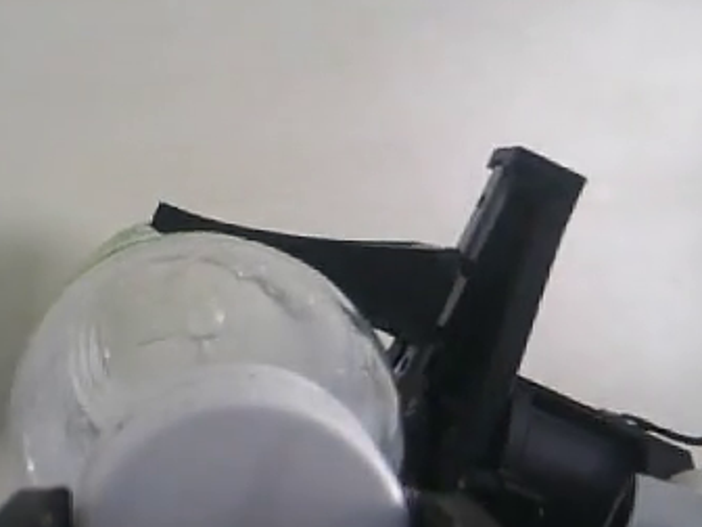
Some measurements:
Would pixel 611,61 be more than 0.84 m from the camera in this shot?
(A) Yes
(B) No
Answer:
(B) No
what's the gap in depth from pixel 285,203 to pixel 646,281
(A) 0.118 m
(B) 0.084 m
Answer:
(A) 0.118 m
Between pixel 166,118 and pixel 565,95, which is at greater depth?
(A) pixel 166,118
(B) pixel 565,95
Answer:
(B) pixel 565,95
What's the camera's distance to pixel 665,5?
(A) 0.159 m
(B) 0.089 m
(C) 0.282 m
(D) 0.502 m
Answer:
(D) 0.502 m
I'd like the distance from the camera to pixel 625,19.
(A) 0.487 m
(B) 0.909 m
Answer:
(A) 0.487 m
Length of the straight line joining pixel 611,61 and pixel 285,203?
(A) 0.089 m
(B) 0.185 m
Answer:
(B) 0.185 m
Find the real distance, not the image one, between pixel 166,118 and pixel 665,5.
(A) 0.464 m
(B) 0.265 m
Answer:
(B) 0.265 m
